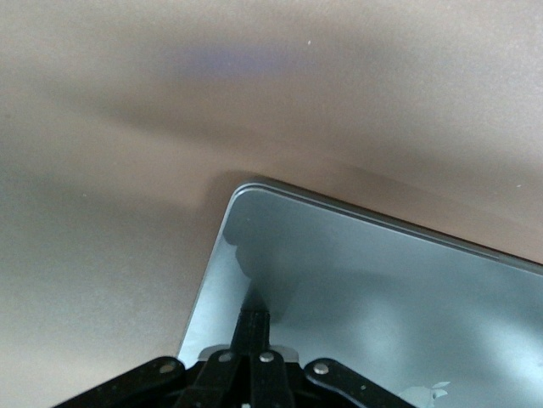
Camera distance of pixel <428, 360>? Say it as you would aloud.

nineteen centimetres

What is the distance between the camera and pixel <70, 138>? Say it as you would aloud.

twelve centimetres

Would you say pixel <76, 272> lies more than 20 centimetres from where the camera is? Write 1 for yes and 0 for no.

0

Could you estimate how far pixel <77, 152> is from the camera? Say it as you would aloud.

twelve centimetres

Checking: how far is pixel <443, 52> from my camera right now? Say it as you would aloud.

eleven centimetres

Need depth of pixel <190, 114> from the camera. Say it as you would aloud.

eleven centimetres

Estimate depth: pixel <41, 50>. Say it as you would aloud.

ten centimetres

